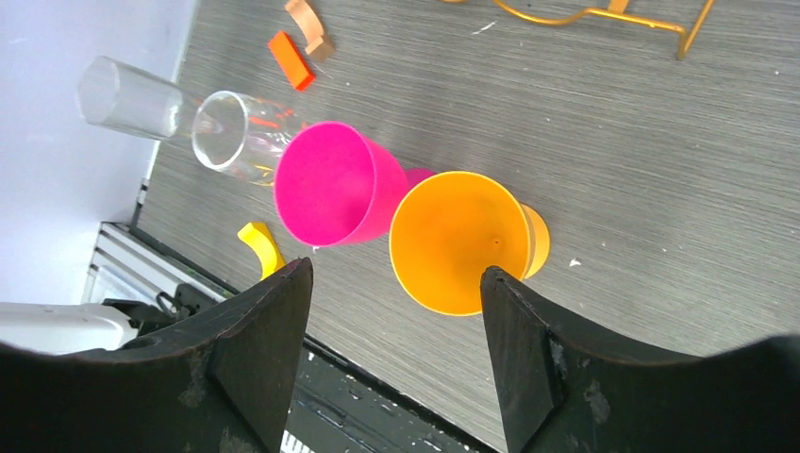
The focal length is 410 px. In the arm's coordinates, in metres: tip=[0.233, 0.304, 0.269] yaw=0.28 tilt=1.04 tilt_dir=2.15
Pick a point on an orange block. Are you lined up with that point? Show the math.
Orange block: pixel (290, 60)
Spot straight below the gripper: (522, 269)
Error right in the picture ≈ -0.257 m
Error up in the picture ≈ 0.245 m
Picture right, in the arm's axes = (cos(yaw), sin(yaw)) = (cos(0.28), sin(0.28)) = (0.961, 0.276)
Picture up, in the arm's axes = (-sin(yaw), cos(yaw)) = (-0.276, 0.961)
Move = error right × picture right + error up × picture up = -0.257 × (0.961, 0.276) + 0.245 × (-0.276, 0.961) = (-0.315, 0.165) m
Goal = tip + move = (0.233, 0.304) + (-0.315, 0.165) = (-0.082, 0.469) m
Length of the move = √((-0.315)² + 0.165²) = 0.356 m
Lined up (within 0.02 m)? 0.356 ≥ 0.02, so no
